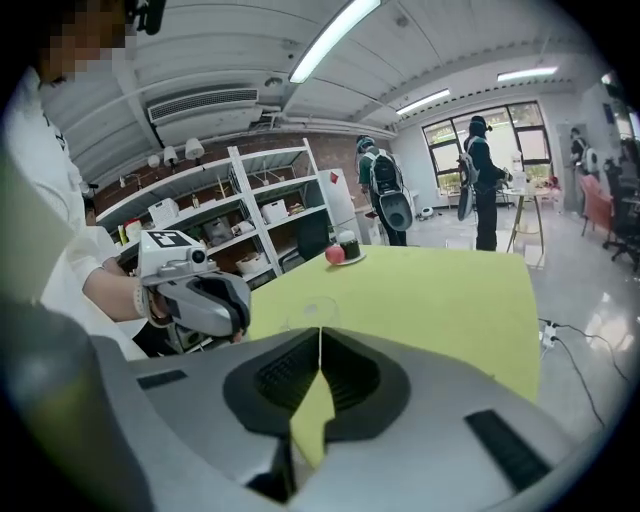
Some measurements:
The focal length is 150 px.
depth to the spot at pixel (314, 291):
0.47 meters.
deeper of the spot at pixel (248, 232) and the spot at pixel (315, 284):
The spot at pixel (248, 232).
camera range to the spot at pixel (237, 136):
1.67 meters.
the spot at pixel (415, 219) depth (from camera):
3.40 meters.
